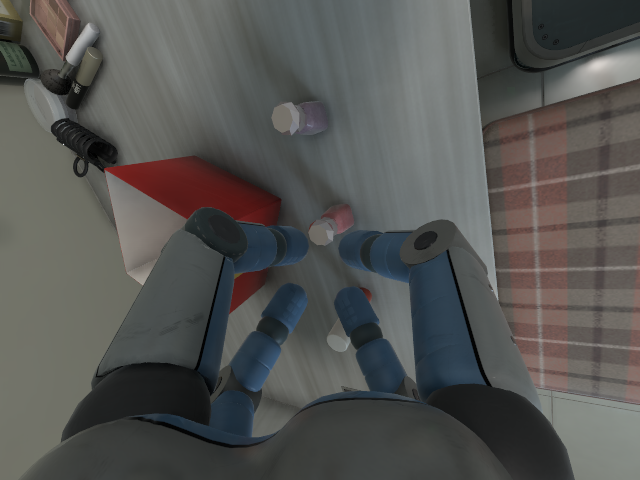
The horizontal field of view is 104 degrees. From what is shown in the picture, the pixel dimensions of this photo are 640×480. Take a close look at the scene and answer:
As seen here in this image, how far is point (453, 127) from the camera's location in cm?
17.7

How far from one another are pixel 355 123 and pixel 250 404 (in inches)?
8.00

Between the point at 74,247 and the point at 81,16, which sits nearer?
the point at 81,16

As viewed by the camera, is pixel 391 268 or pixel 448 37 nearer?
pixel 391 268

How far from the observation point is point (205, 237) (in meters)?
0.08

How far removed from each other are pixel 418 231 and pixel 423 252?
13 mm

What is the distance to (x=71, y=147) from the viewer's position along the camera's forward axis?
36.7cm

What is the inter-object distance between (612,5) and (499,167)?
0.35 meters

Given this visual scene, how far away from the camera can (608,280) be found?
39.3 centimetres

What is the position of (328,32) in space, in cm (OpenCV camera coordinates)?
(0.6, -15.6, 19.0)

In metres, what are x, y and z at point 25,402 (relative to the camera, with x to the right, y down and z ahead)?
(-0.433, 0.239, 0.370)

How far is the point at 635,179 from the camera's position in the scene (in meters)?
0.34

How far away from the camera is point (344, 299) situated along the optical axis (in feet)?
0.50

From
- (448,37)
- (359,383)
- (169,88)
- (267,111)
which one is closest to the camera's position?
(448,37)

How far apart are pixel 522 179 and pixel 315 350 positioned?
408mm

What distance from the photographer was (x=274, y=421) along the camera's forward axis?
1.375 ft

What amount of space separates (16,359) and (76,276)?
0.430ft

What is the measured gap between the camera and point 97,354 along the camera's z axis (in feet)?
1.45

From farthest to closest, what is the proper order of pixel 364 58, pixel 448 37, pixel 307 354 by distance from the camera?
pixel 307 354 → pixel 364 58 → pixel 448 37

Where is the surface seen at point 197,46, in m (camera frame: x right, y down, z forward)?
(-0.119, -0.189, 0.245)

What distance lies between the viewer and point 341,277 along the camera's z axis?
10.87 inches

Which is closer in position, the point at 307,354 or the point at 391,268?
the point at 391,268

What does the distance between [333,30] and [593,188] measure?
1.397 feet
